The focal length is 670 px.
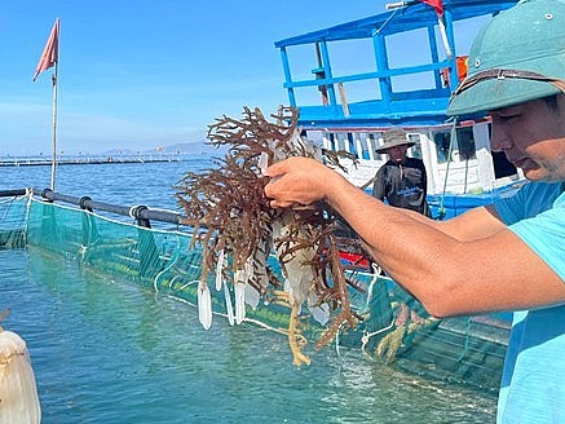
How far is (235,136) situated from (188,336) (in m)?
6.37

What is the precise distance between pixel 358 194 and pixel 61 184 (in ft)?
207

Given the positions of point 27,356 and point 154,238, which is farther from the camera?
point 154,238

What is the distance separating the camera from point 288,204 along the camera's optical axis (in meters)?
2.13

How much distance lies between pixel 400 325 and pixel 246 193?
181 inches

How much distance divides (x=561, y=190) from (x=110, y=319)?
8.20m

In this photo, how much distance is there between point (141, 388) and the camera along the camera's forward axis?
6827 mm

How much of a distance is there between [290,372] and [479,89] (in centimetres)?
571

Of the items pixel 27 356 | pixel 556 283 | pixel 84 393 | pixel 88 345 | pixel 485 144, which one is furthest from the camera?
pixel 485 144

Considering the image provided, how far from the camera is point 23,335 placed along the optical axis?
8.79 metres

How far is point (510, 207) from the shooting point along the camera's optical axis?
2.11 metres

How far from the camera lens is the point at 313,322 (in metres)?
7.09

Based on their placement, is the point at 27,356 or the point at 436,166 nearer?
the point at 27,356

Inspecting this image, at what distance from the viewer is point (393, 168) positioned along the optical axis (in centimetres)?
884

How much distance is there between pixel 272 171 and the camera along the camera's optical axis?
6.89ft

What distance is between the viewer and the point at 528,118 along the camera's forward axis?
1581mm

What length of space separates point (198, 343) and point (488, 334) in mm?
3775

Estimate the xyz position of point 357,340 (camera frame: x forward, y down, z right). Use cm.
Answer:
(706, 137, 80)

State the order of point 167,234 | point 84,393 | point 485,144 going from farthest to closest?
point 485,144 > point 167,234 > point 84,393

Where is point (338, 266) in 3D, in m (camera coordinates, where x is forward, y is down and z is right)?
(2.38, 0.20, 0.20)

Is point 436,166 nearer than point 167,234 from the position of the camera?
No

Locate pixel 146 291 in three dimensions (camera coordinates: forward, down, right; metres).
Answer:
(10.73, 1.26, -2.14)

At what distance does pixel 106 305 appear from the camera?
10046mm
